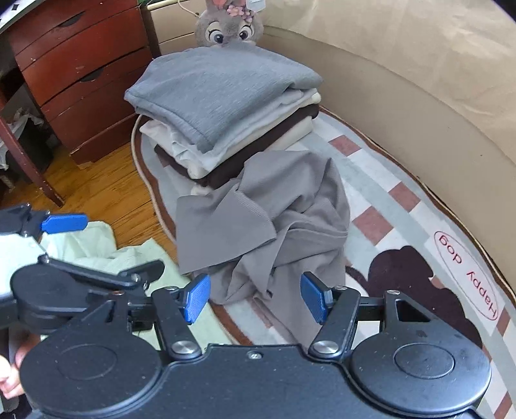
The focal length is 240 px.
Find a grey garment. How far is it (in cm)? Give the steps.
Position in the image: (276, 223)
Edge pixels: (231, 301), (304, 151)
Size in the image = √((304 - 231)² + (301 - 151)²) = 167 px
Physical size ≈ 28.7 cm
Depth = focal length × physical size / size in the image = 240 × 28.7 / 167 = 41.2 cm
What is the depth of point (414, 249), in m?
0.407
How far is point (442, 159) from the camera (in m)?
0.411
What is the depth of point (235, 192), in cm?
37.4
